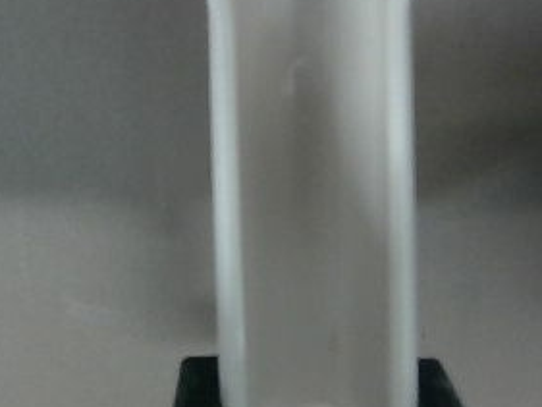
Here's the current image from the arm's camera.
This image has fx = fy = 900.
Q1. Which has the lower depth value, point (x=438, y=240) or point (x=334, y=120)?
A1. point (x=334, y=120)

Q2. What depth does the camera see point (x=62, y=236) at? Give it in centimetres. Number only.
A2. 22.1

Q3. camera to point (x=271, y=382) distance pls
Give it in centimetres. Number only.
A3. 16.6

